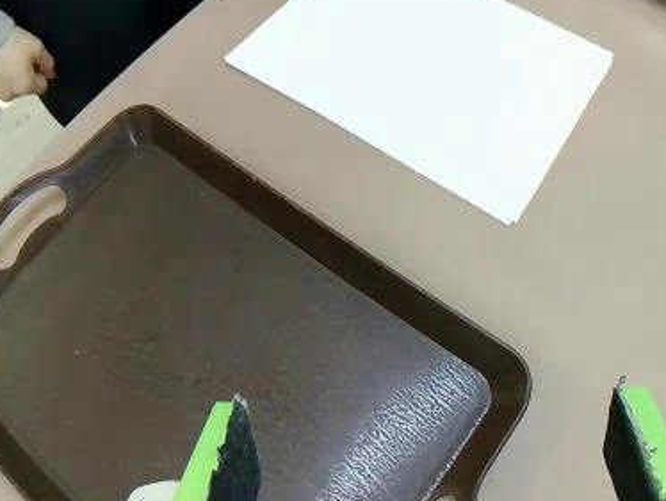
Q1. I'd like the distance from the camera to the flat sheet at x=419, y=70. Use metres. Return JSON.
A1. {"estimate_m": 0.550}

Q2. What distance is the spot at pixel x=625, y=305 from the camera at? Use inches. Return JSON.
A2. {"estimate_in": 17.6}

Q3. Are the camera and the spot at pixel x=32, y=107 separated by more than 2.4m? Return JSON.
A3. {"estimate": false}

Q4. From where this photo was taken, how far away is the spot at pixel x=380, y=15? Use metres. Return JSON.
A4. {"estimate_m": 0.581}

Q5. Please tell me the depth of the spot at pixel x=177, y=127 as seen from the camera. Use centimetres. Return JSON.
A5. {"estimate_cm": 50.2}

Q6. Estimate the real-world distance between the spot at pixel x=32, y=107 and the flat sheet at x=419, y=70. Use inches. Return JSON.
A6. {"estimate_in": 60.0}

